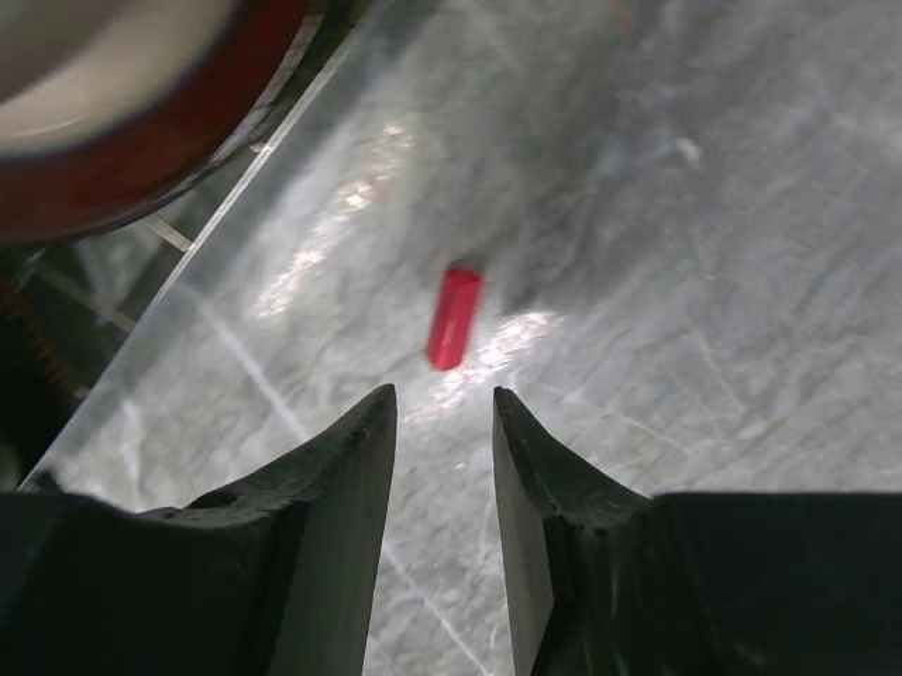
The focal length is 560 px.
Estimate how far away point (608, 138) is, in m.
0.145
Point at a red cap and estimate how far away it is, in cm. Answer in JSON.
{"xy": [453, 317], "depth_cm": 16.6}
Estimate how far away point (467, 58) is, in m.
0.140
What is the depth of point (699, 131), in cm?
14.1
